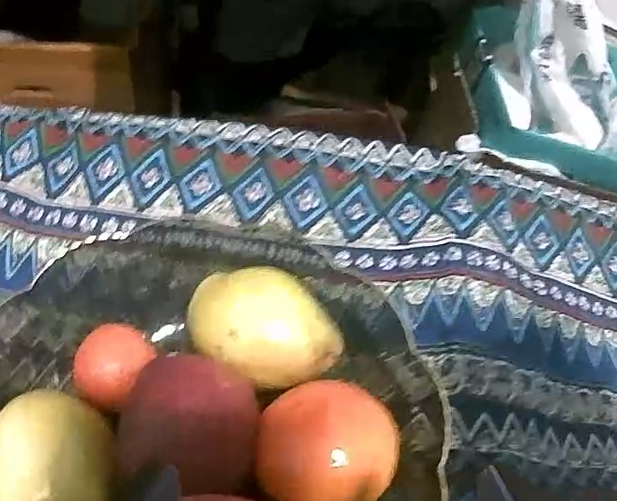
Question: Distance of the surface at [343, 343] from the lens? No need to be exact. Say it as you would aloud.
Answer: twenty-five centimetres

Question: Give an estimate of the distance between the surface at [236, 8] and the surface at [490, 229]. No need to be exact. Say it as you would aloud.
Answer: thirty-four centimetres

Question: Estimate the distance between the camera and the surface at [508, 70]. No need to be exact. Say it as you would aloud.
Answer: fifty-six centimetres

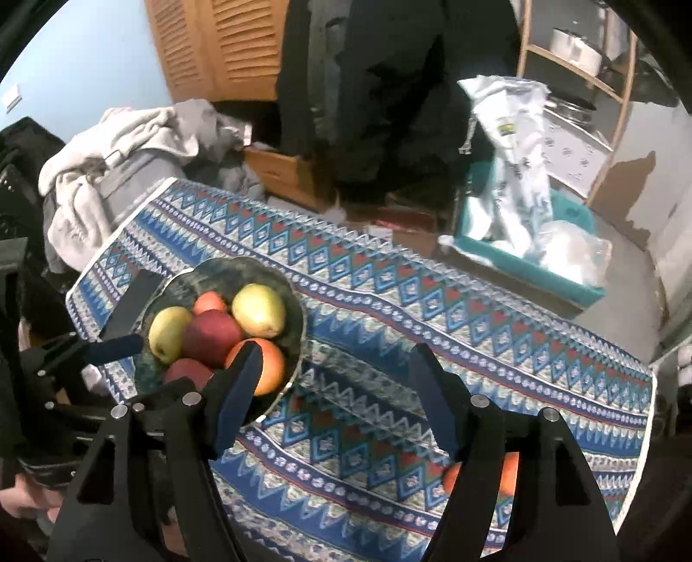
Question: Distance of the surface at [272, 369] from the lens? No need to be exact. Say it as you would aloud.
Answer: twenty-five centimetres

Question: Give an estimate of the distance between the surface at [277, 454] and the surface at [378, 362]. No need to be exact. Say it as you would aloud.
Answer: fifteen centimetres

Question: Estimate the distance between the camera and the surface at [533, 215]. No need to be exact. Say it as you would aloud.
Answer: thirty-nine centimetres

